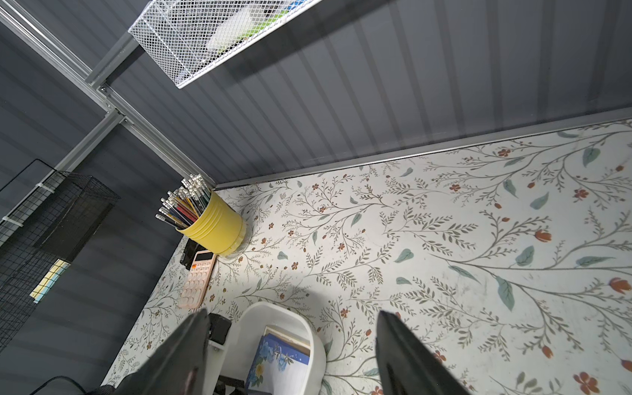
Tell me the distance from the viewpoint to point (143, 320). (in mm) -> roughly 686 millimeters
What's the additional depth of point (167, 177) compared with point (276, 18)? (in mm) -> roughly 499 millimeters
Find the distance between point (219, 163) and point (167, 177). (in mm) -> roughly 186 millimeters
Tell me the distance from the camera to point (69, 103). (in mm) -> roughly 598 millimeters
How far does the camera sit from point (498, 380)? (in mm) -> roughly 312 millimeters
Which is more close to camera, point (156, 343) or point (219, 163)? -> point (156, 343)
